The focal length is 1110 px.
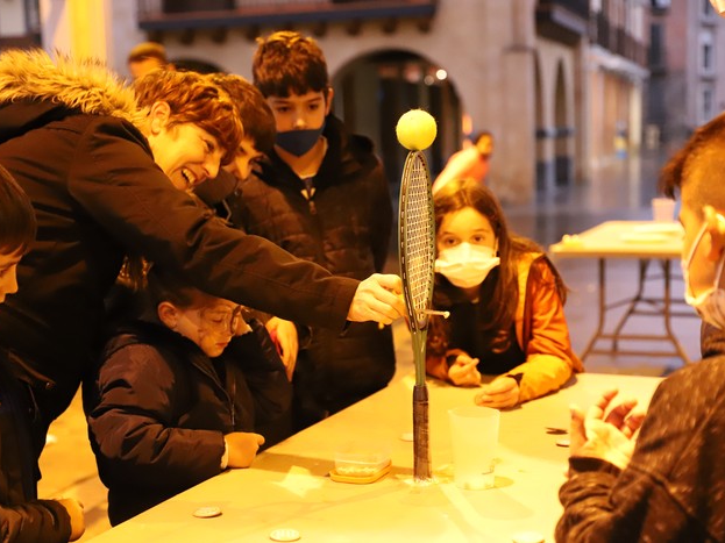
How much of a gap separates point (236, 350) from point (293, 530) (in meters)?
0.86

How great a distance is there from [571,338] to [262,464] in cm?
566

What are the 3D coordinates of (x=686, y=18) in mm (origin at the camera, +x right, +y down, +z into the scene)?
(14121, -11074, 48378)

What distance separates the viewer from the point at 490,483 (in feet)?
7.19

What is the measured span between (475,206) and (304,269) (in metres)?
1.01

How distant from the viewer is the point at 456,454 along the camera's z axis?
2.19m

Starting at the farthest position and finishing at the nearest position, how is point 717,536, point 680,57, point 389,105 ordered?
1. point 680,57
2. point 389,105
3. point 717,536

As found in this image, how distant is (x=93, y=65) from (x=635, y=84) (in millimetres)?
44093

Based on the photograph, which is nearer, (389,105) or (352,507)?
(352,507)

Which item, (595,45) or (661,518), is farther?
(595,45)

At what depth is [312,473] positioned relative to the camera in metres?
2.31

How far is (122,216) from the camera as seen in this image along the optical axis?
2.26m

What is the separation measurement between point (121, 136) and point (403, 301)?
71 centimetres

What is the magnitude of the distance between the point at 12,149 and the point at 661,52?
1962 inches

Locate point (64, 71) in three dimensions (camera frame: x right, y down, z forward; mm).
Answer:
(-668, -449, 2473)

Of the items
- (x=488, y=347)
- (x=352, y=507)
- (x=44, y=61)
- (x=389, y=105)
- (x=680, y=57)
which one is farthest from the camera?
(x=680, y=57)

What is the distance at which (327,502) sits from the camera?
212cm

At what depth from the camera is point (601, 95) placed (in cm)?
3172

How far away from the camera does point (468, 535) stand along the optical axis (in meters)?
1.93

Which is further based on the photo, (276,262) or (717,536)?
(276,262)

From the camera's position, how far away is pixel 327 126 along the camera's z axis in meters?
3.45

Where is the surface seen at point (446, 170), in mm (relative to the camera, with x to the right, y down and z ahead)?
(888, -1073, 11719)

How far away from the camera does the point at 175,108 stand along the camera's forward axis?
2.53 meters
